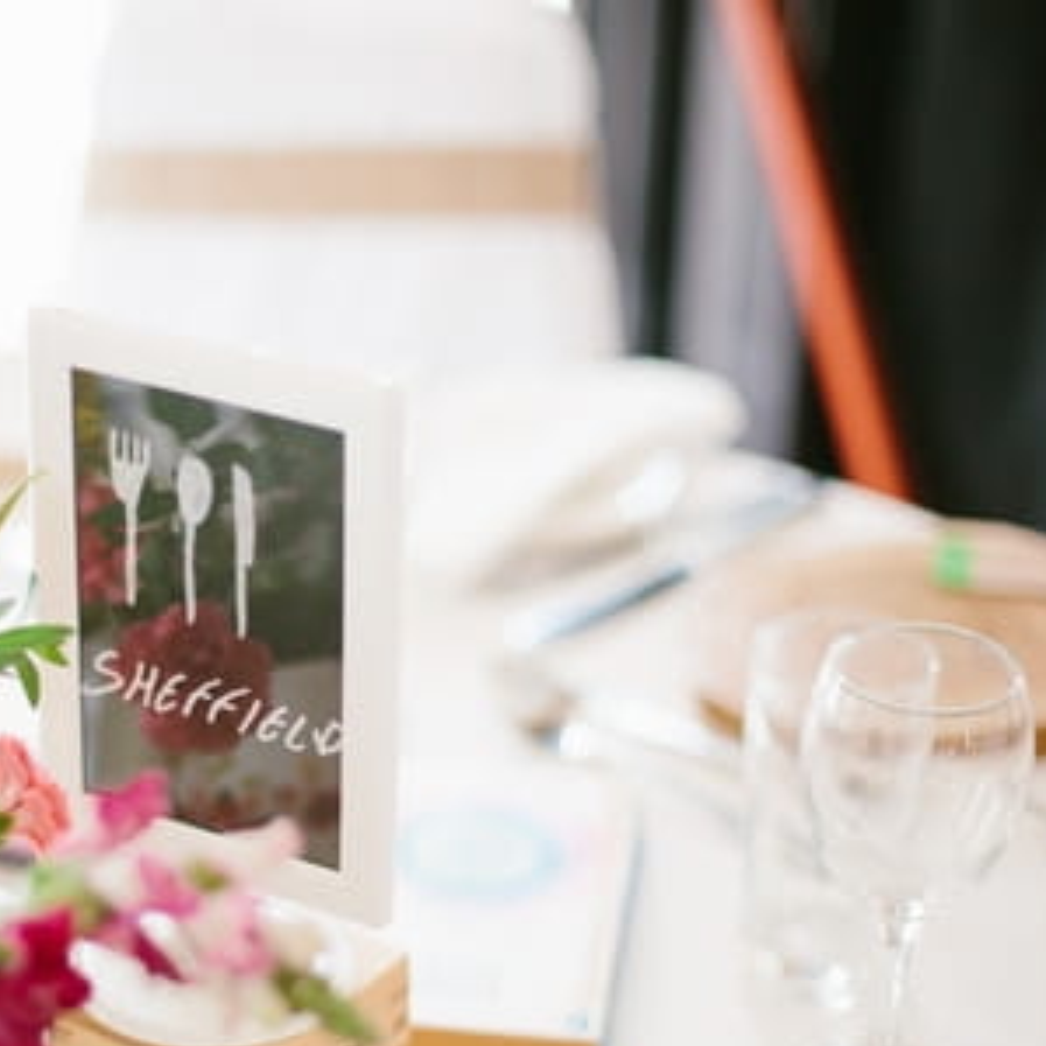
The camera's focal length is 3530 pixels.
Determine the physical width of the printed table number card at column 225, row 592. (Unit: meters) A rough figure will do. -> The printed table number card at column 225, row 592: about 0.11 meters.
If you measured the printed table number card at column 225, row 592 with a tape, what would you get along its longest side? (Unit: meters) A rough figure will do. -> Probably 0.18 meters.
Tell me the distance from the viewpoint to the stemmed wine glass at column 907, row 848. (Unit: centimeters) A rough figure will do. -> It's about 114 centimeters away.
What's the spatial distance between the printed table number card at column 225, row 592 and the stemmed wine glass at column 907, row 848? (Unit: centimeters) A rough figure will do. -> Somewhere around 24 centimeters.
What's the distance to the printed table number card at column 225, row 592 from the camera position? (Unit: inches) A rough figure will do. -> 42 inches from the camera.
